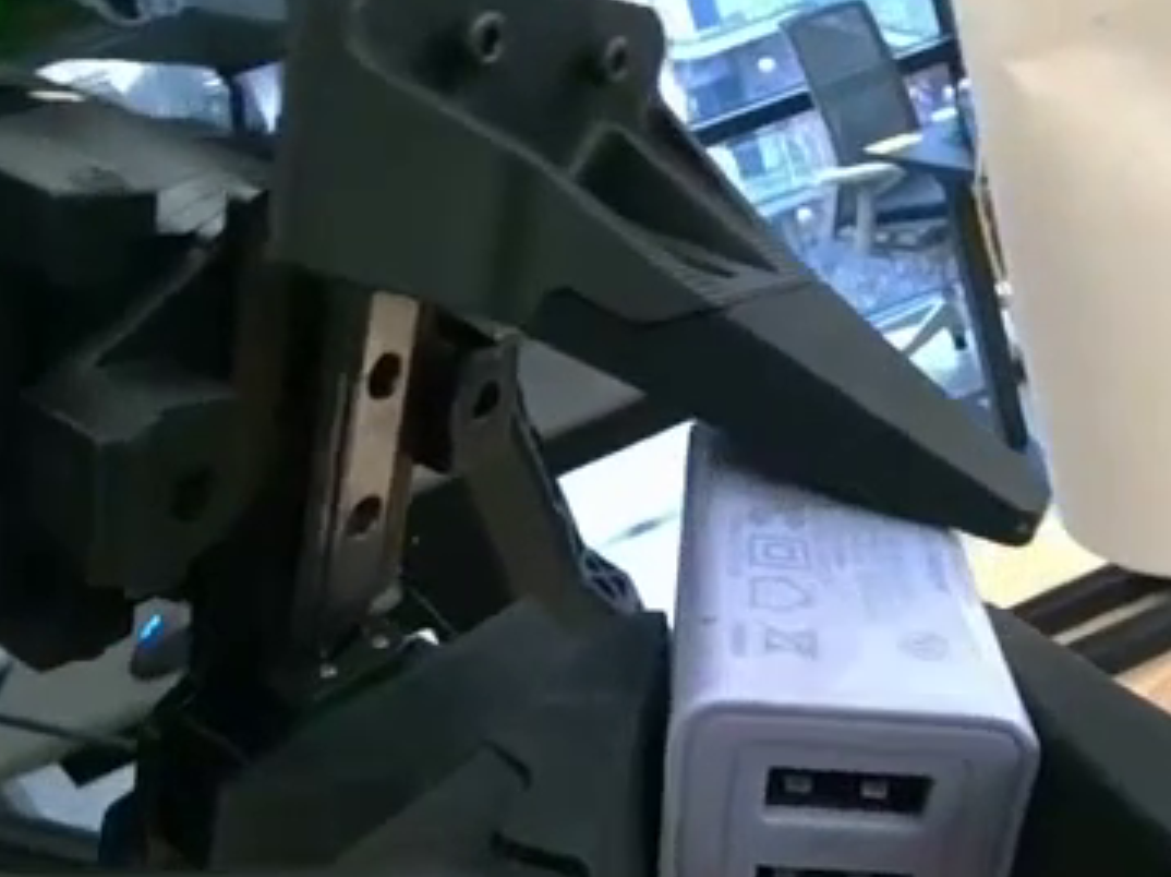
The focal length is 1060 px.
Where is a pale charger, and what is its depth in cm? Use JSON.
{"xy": [819, 584], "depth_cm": 8.8}
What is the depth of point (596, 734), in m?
0.076
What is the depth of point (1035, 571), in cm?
67.3
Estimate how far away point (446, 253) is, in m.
0.108
